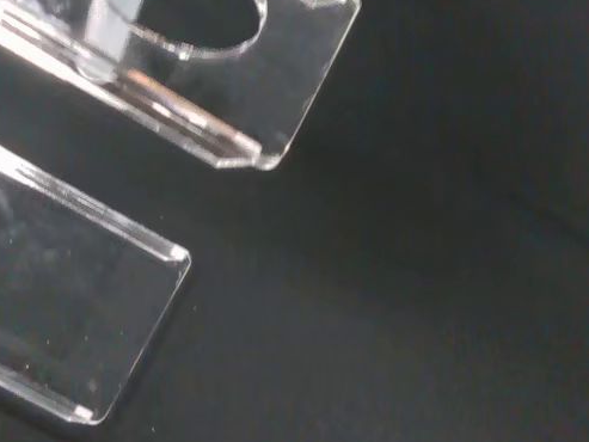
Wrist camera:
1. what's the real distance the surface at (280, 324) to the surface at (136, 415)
8.6 centimeters.
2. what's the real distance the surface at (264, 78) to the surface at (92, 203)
19.8 centimeters.
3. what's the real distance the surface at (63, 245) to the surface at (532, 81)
38.8 centimeters.
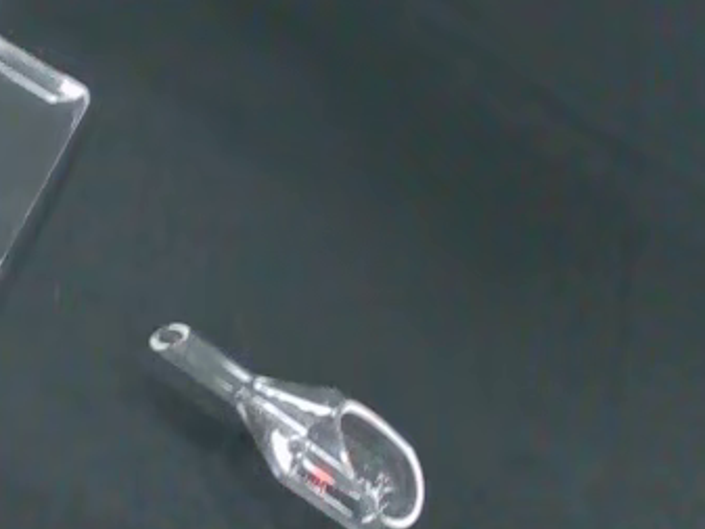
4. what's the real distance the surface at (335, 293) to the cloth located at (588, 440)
11.9 centimeters.
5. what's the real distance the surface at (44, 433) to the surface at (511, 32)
36.0 centimeters.
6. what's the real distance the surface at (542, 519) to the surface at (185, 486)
14.6 centimeters.
